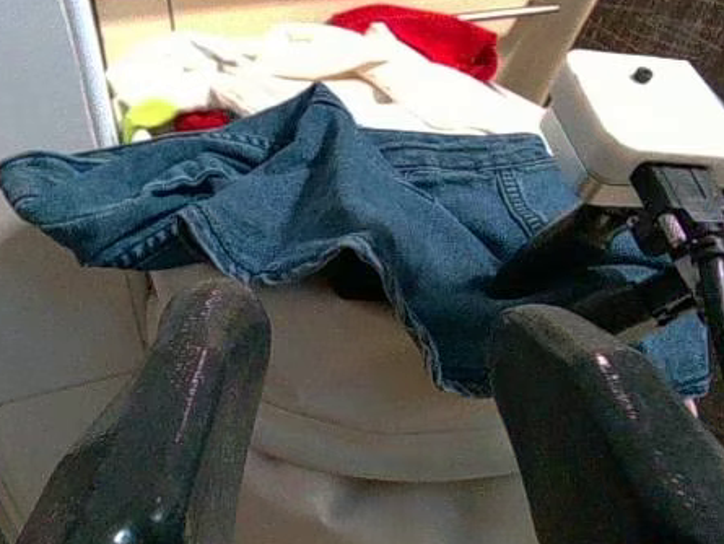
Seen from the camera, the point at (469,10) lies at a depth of 68 cm.
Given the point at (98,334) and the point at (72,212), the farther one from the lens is the point at (98,334).
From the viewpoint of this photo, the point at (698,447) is 7 cm away.
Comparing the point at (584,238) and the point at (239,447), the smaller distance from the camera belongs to the point at (239,447).
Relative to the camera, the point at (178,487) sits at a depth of 6 cm.
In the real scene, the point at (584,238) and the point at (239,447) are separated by 19 cm, point to point.
